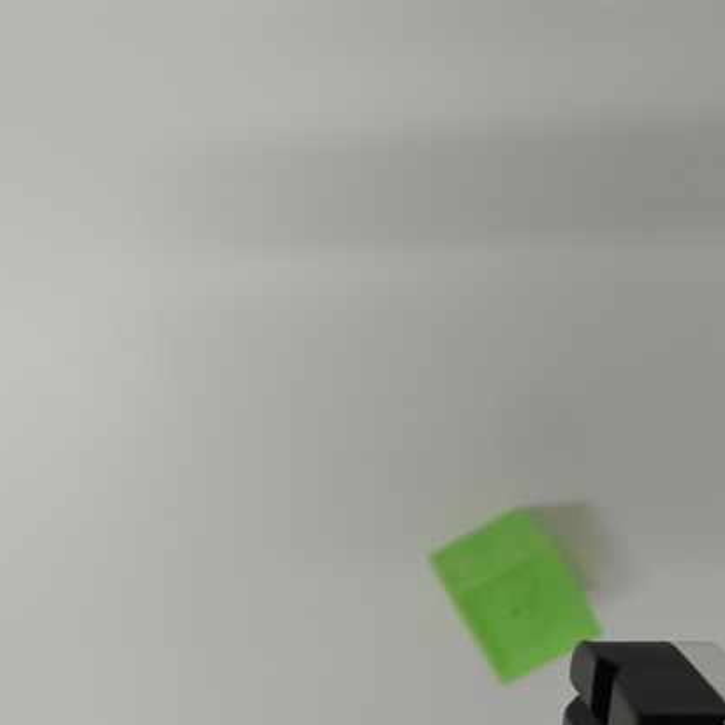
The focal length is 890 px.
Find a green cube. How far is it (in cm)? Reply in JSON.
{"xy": [507, 579], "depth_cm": 42.5}
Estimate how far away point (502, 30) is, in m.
0.424
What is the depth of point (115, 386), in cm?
46.2
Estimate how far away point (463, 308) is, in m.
0.450
